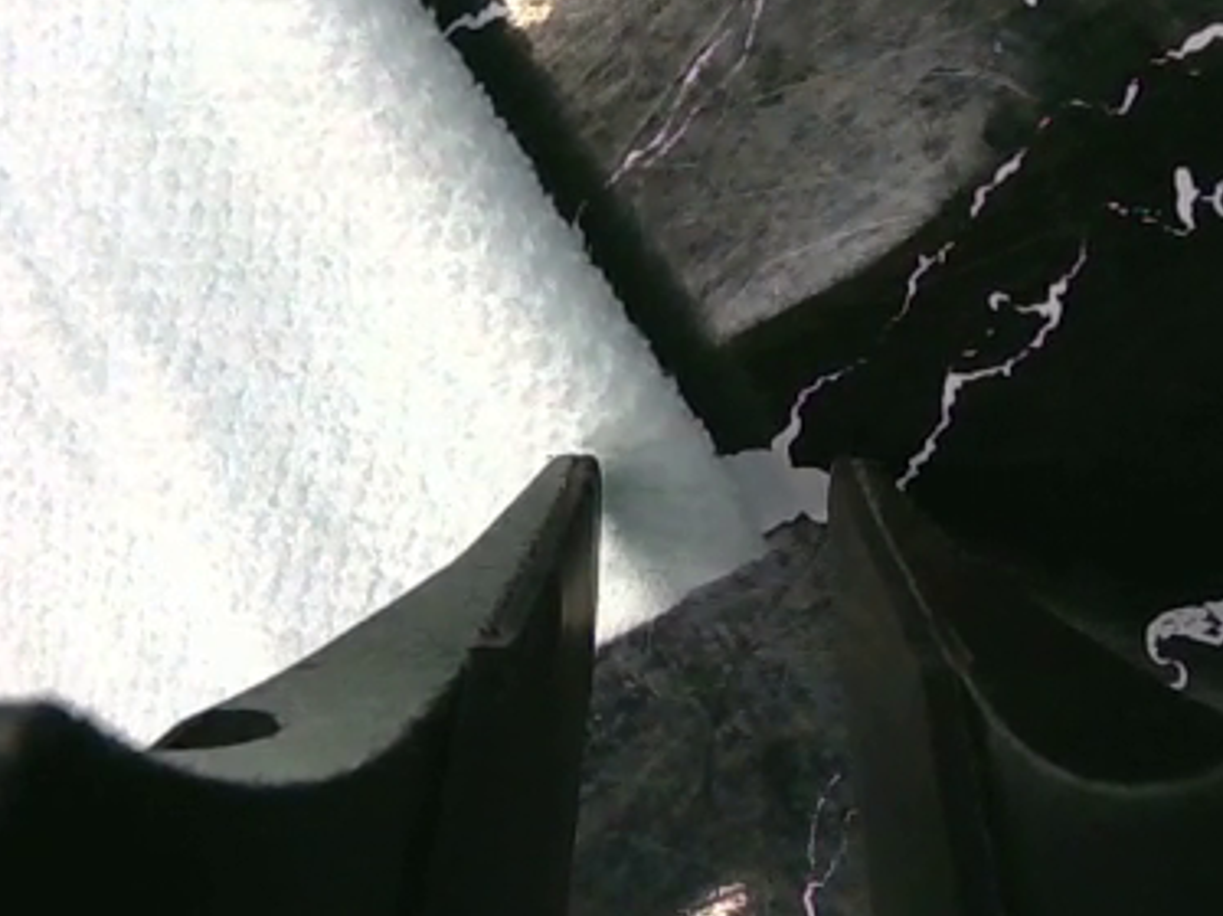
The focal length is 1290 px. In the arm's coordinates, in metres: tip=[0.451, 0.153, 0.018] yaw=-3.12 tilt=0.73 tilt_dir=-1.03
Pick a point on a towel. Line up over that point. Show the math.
Towel: at (135, 305)
Where the gripper would land: (744, 460)
Offset right in the image ≈ -0.098 m
Offset up in the image ≈ 0.012 m
Image right, in the arm's axes = (cos(yaw), sin(yaw)) = (cos(-3.12), sin(-3.12)) = (-1.000, -0.022)
Image up, in the arm's axes = (-sin(yaw), cos(yaw)) = (0.022, -1.000)
Move = offset right × image right + offset up × image up = -0.098 × (-1.000, -0.022) + 0.012 × (0.022, -1.000) = (0.098, -0.010) m
New position = tip + move = (0.451, 0.153) + (0.098, -0.010) = (0.549, 0.143) m
Length of the move = √(0.098² + (-0.010)²) = 0.099 m
Lined up before moving (within 0.02 m)? 0.099 ≥ 0.02, so no
